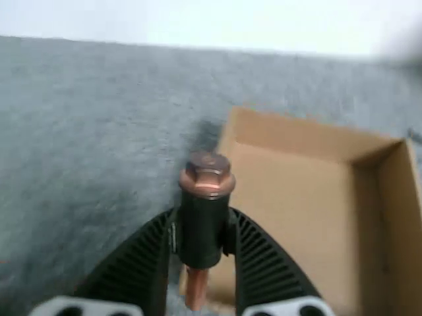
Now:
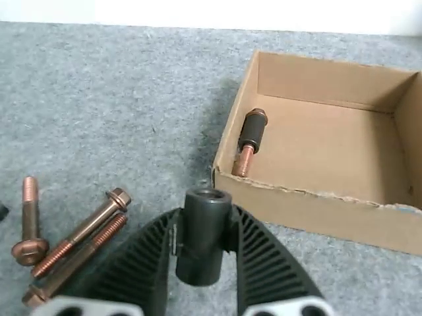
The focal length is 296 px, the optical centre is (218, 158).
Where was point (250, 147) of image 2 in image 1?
hidden
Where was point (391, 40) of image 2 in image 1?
[379, 67]
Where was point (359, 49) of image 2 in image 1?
[345, 78]
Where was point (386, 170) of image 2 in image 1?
[363, 244]
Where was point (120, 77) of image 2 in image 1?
[87, 118]
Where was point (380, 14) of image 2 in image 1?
[369, 39]
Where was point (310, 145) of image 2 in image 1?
[288, 212]
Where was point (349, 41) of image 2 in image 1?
[335, 68]
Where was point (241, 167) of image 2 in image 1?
hidden
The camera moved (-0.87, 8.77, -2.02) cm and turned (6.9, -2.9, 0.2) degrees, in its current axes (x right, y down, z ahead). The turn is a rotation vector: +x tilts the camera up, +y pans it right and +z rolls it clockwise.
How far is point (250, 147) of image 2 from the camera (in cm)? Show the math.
Same point in image 1: hidden, so can't triangulate
Estimated depth ≈ 24.6 cm
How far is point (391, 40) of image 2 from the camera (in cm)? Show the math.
Same point in image 1: (379, 67)
Lens distortion: small
Corrected for the turn = (379, 67) rotated by (-6.9, 2.9, -0.2) degrees = (394, 102)
Shift in y = 102 - 40 = 62 px
Pixels from centre = 102 - 158 = -56 px
Depth = (focal length × move down - pixels from centre × move ahead) / shift = (296 × 8.77 - (-56) × (-2.02)) / 62 = (2595.92 - 113.12) / 62 = 2482.8 / 62 = 40.0 cm
